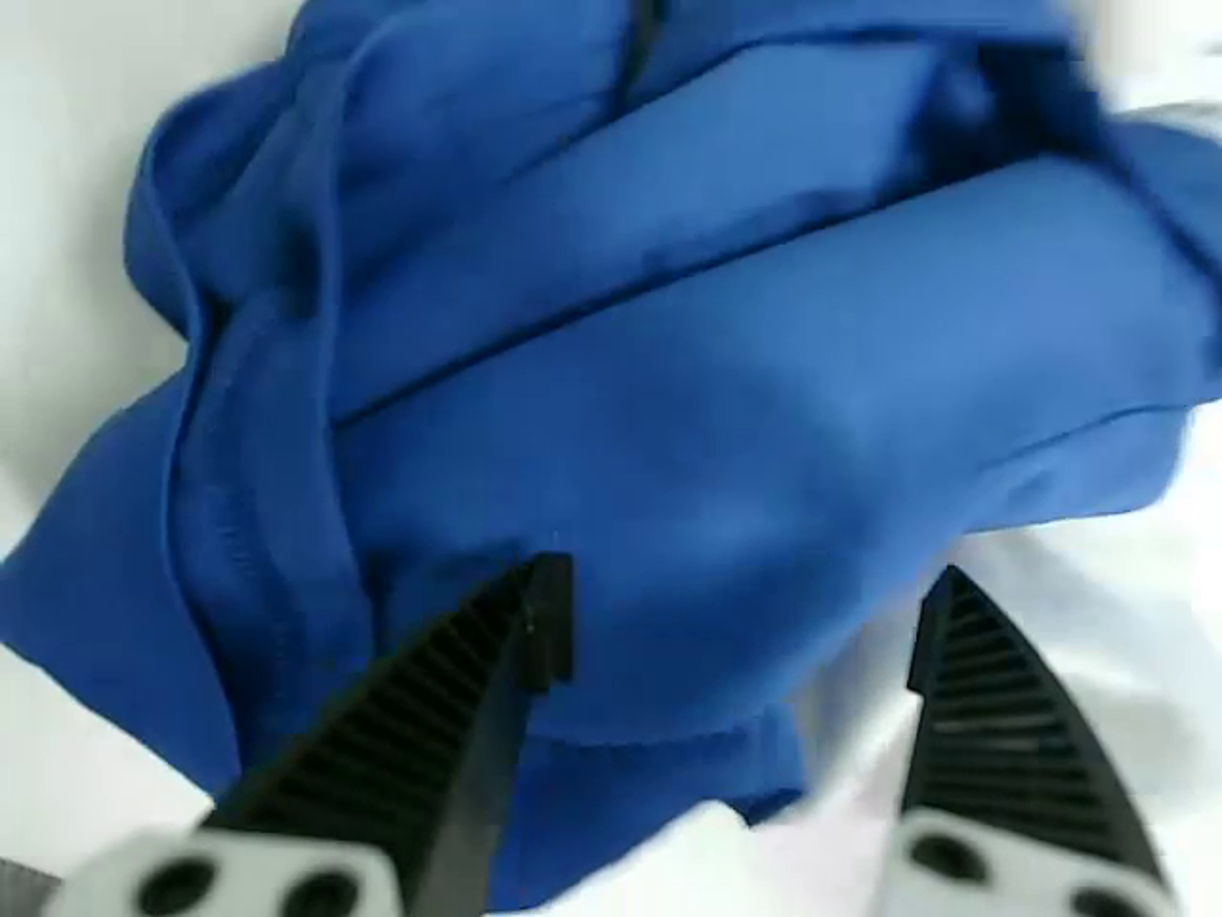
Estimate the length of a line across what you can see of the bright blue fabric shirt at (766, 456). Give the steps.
Actual size ≈ 18.4 cm
Edges: (79, 456), (1177, 456)
Apparent size = 1177 - 79 = 1098 px
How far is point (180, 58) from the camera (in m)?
0.170
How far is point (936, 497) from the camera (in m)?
0.132
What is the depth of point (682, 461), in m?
0.127
